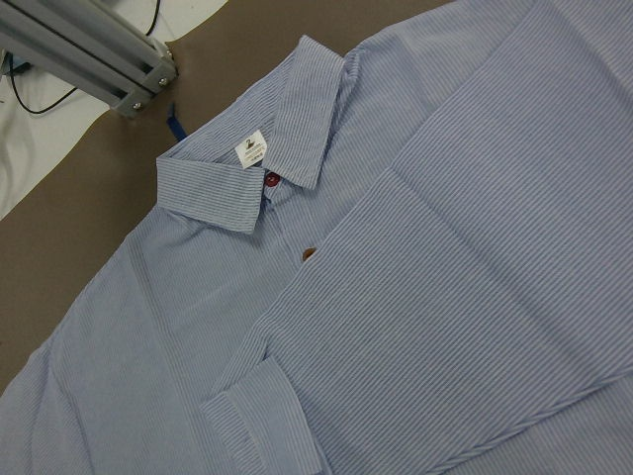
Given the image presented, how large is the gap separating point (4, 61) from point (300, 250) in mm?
585

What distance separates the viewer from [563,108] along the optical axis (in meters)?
0.281

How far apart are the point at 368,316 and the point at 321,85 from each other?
0.566ft

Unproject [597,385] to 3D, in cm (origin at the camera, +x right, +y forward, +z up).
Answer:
(14.9, 24.2, -7.9)

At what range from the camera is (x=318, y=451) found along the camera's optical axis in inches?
11.94

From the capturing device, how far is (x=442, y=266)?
29.1cm

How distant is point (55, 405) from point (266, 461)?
220 millimetres

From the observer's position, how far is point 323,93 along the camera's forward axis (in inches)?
13.43

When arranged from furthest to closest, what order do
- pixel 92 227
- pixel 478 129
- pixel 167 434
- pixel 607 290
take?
pixel 92 227
pixel 167 434
pixel 478 129
pixel 607 290

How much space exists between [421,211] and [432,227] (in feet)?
0.043

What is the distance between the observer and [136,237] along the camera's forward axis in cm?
40.2

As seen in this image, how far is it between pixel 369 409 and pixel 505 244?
0.443ft

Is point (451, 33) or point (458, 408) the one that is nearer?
point (458, 408)

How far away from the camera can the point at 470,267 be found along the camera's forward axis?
0.933 ft

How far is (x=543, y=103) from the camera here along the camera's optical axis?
0.286 meters

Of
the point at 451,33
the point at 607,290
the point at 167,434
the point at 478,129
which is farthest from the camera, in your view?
the point at 167,434

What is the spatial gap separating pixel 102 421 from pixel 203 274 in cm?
15.4

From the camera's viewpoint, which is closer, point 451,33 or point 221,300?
point 451,33

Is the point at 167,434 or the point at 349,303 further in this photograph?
the point at 167,434

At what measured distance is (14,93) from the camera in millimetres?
682

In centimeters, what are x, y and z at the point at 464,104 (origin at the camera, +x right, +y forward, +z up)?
(9.8, 30.6, 8.8)

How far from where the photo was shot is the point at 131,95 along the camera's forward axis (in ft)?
1.308

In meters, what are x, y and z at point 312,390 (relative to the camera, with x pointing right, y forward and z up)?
(-0.004, 0.313, -0.106)
